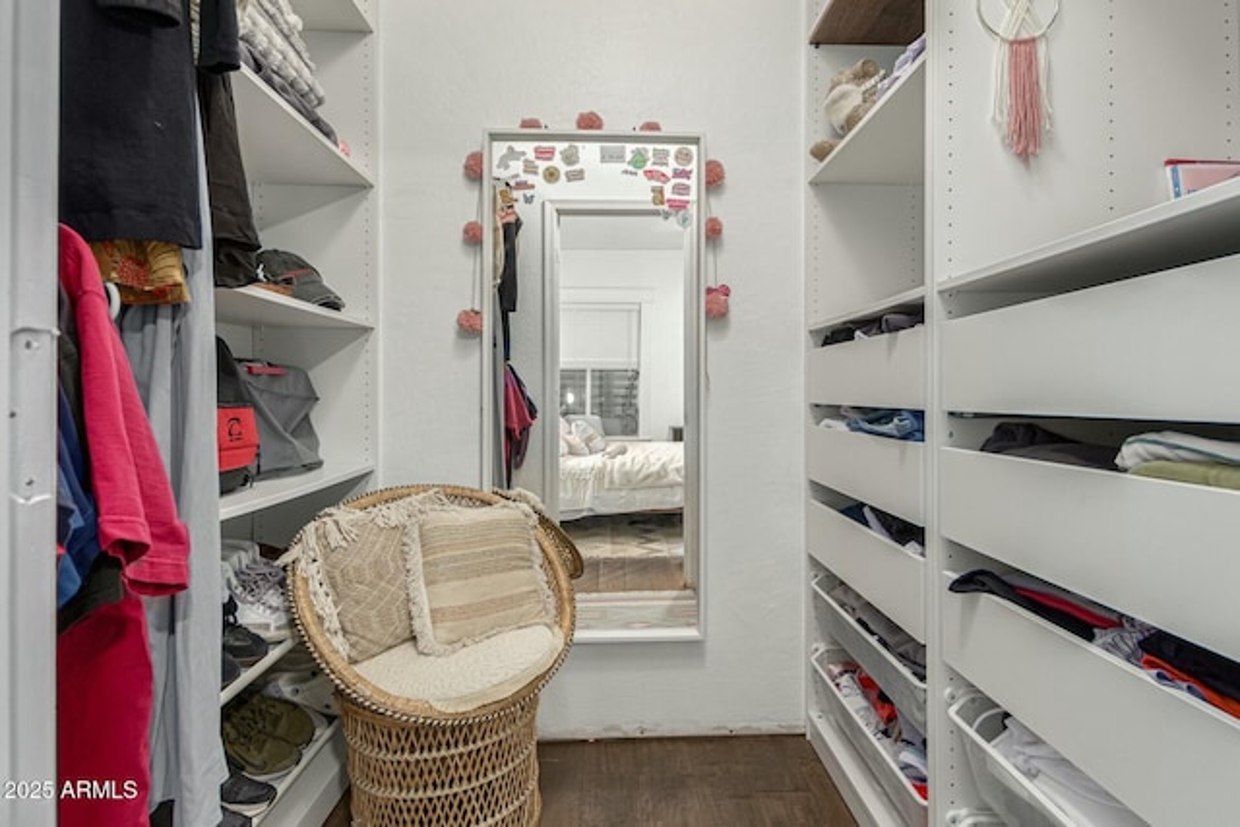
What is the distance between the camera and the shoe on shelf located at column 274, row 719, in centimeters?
It's roughly 185.5 cm from the lens.
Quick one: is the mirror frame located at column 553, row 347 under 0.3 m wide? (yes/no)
no
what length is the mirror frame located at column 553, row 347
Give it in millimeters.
It measures roughly 1633 mm.
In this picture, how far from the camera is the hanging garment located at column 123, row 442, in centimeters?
Close to 105.4 cm.
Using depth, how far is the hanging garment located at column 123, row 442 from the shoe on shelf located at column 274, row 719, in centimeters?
Somewhere around 109.6 cm.
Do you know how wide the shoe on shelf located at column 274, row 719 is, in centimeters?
I'd estimate 9.6 cm.
